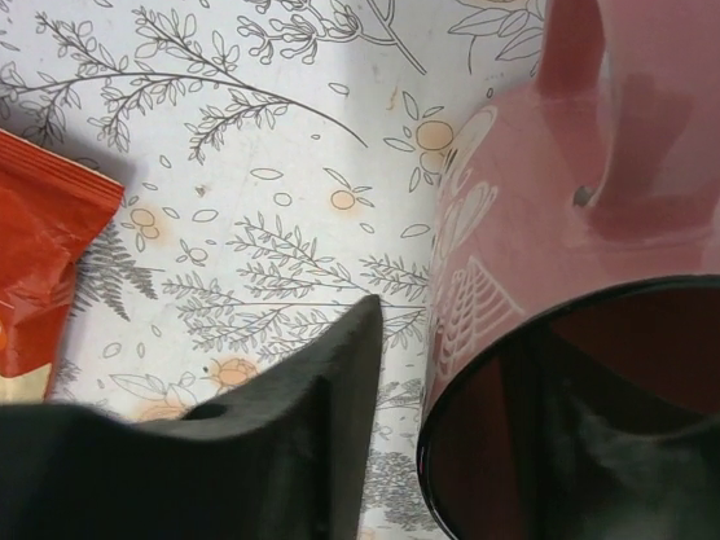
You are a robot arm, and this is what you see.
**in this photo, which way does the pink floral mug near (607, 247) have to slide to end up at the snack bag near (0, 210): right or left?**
Left.

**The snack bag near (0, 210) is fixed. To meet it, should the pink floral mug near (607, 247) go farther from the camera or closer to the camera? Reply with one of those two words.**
Farther.

